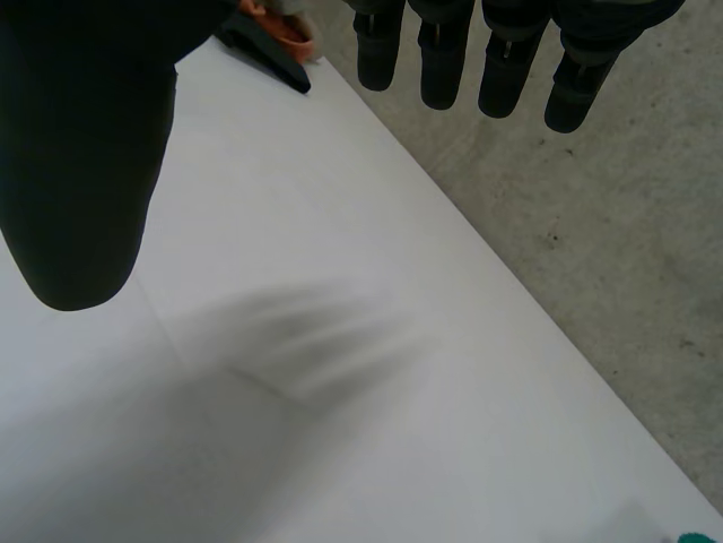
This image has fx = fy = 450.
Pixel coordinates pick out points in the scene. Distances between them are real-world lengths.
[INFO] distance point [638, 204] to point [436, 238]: 0.27 metres
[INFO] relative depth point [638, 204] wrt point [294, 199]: 0.18 metres
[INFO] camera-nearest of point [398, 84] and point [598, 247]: Point [598, 247]
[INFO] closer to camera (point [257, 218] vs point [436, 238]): Point [257, 218]
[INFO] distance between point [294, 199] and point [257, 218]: 0.06 metres
